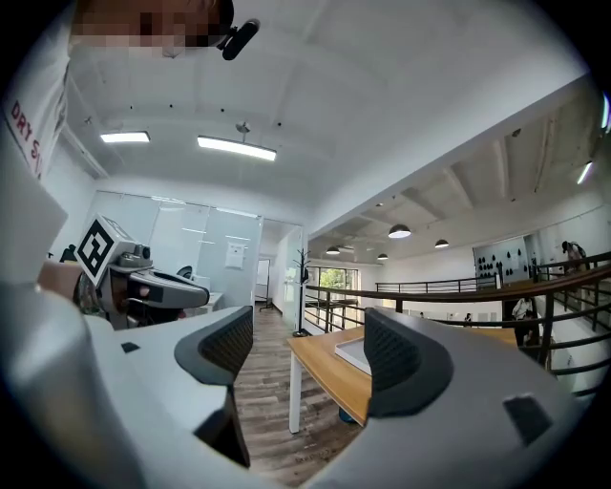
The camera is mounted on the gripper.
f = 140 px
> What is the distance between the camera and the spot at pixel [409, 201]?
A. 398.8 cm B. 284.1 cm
A
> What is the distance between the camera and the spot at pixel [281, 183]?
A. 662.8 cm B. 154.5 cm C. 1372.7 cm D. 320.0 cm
D
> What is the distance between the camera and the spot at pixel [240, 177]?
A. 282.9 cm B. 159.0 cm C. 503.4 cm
A
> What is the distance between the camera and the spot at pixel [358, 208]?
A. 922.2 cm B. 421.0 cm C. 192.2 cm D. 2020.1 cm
C
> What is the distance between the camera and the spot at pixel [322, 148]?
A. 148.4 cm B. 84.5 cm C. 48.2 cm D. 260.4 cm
D
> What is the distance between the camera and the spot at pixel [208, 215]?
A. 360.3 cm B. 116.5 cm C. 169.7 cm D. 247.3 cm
D
